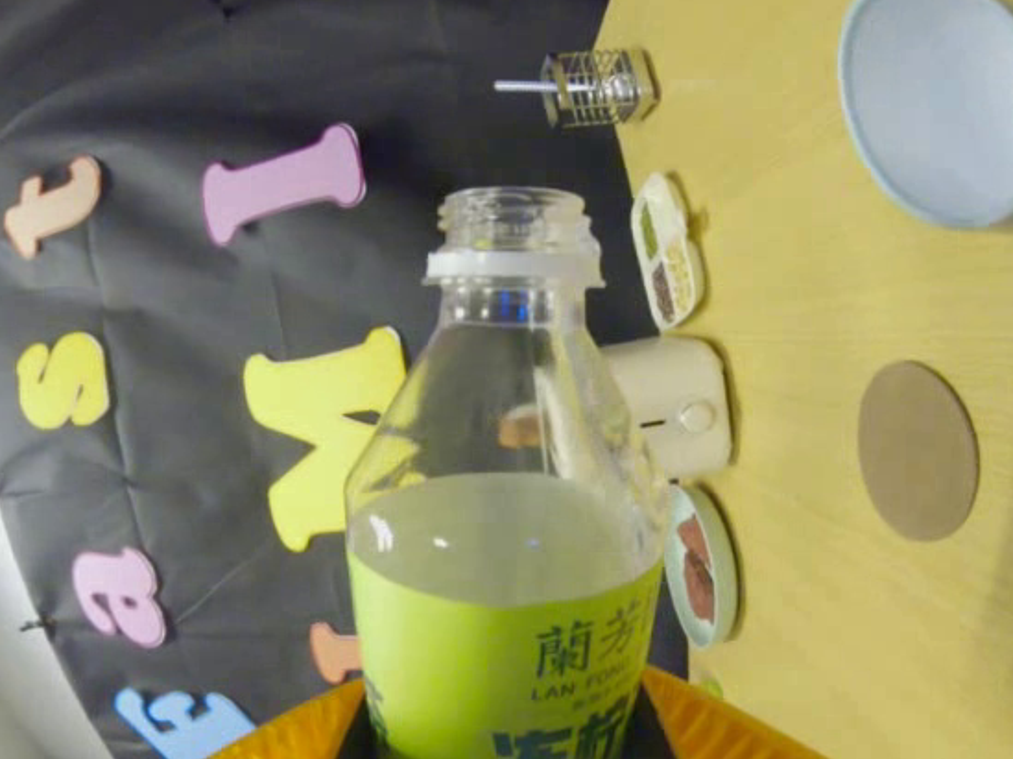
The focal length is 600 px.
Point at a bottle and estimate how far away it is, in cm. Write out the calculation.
Location: (499, 477)
Edge pixels: (347, 545), (659, 545)
Size in pixels = 659 - 347 = 312 px
Real size ~ 5.2 cm
Distance = focal length * real size / size in pixels = 600 * 5.2 / 312 = 10.0 cm
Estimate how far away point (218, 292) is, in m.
0.855
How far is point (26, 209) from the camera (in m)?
0.827
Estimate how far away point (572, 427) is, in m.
0.096
